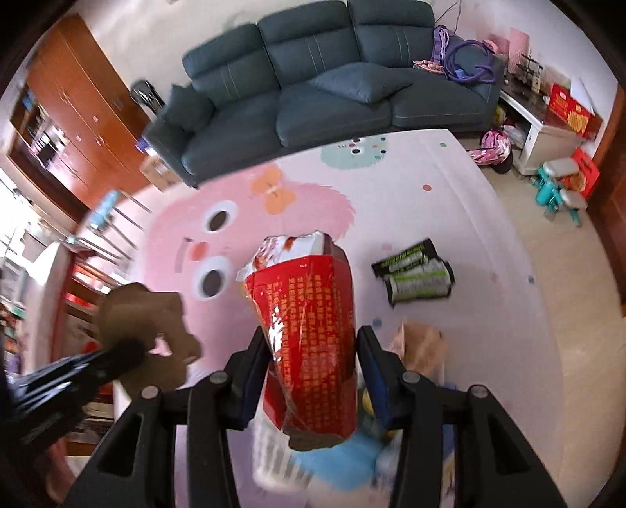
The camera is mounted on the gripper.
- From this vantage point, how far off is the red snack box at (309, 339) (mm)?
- 91 mm.
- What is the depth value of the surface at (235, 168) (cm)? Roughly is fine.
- 120 cm.
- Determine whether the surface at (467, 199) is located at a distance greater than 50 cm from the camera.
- No.
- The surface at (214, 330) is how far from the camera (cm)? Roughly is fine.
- 27 cm.
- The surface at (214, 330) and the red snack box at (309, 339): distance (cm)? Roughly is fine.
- 23 cm.
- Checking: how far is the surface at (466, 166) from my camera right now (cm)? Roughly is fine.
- 29 cm.
